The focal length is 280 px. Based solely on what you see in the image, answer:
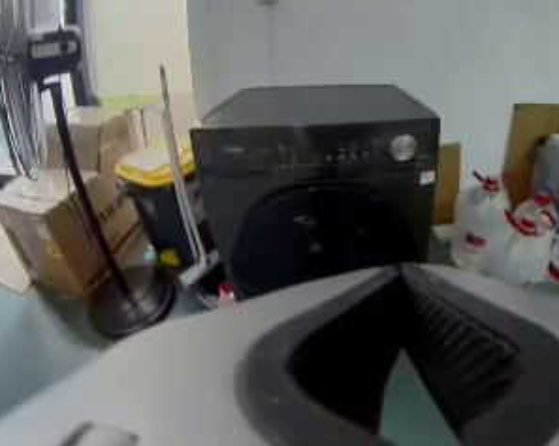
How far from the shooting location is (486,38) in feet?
2.959

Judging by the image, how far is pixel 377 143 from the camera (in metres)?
0.582

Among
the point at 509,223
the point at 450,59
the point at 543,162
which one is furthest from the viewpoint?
the point at 543,162

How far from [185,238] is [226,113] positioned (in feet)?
2.547

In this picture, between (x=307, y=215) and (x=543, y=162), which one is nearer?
(x=307, y=215)

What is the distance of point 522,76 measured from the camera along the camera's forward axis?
3.174ft

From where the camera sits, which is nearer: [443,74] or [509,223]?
[509,223]

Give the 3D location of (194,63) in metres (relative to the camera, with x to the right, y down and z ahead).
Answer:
(-0.430, -0.687, 1.207)

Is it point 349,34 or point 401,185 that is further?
point 349,34

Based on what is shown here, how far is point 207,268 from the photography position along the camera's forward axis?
1346mm

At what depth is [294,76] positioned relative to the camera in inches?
46.62

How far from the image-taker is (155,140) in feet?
5.358

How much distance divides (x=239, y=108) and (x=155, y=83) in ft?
3.676

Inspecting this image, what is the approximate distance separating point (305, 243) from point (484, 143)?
1215 mm

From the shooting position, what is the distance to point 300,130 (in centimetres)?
59.0

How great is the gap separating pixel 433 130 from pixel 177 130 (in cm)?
152.1

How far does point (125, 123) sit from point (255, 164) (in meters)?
1.184

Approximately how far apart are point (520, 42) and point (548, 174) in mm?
788

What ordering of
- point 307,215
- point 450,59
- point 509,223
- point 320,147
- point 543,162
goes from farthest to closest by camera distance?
1. point 543,162
2. point 450,59
3. point 509,223
4. point 307,215
5. point 320,147

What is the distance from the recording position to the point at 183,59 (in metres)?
1.450

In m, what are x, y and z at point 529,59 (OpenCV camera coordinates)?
(1.273, -0.804, 0.903)

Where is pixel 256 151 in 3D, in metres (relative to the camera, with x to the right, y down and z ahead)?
(-0.054, -0.154, 0.635)

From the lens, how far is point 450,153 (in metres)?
1.251
